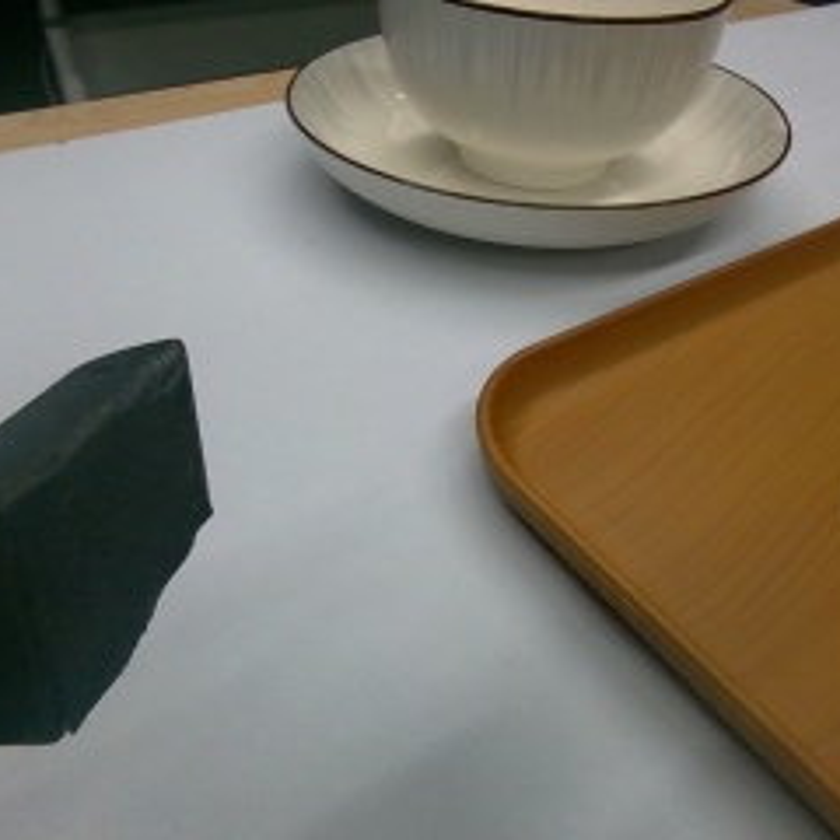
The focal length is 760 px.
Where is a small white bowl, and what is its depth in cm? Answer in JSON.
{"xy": [547, 82], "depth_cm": 21.8}
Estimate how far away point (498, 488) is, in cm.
16.0
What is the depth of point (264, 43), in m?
1.63
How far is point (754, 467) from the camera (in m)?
0.18
